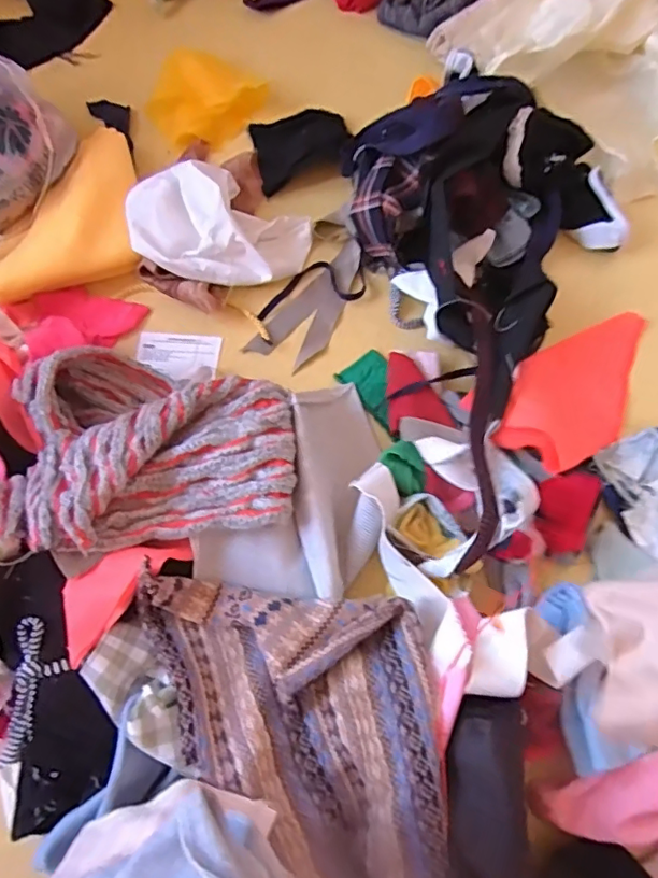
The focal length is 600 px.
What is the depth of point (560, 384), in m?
0.595
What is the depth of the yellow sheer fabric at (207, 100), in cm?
78.1
